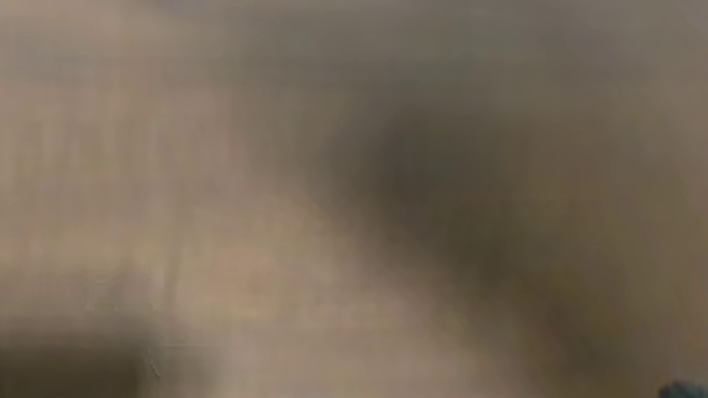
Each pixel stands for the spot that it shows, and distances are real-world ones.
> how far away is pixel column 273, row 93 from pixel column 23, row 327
15.3 centimeters
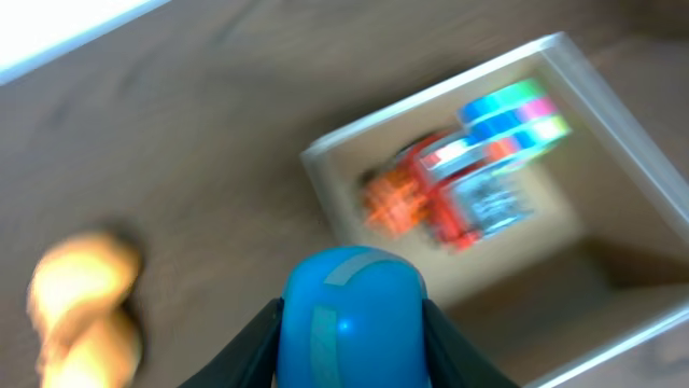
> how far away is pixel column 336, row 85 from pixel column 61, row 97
31.6 centimeters
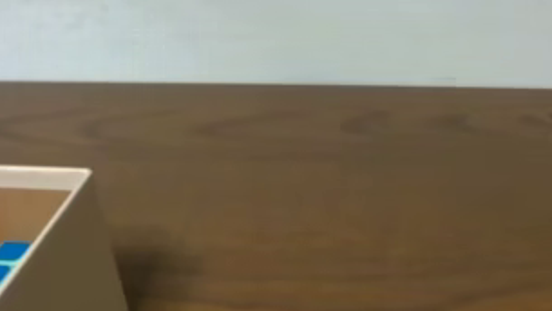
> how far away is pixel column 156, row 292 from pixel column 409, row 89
34.9 centimeters
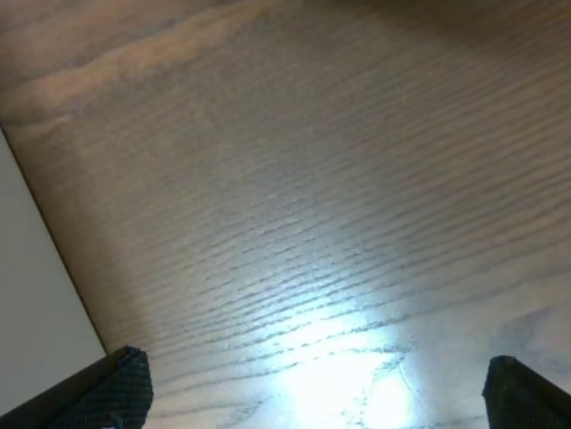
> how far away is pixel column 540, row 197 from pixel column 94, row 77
22.4 centimeters
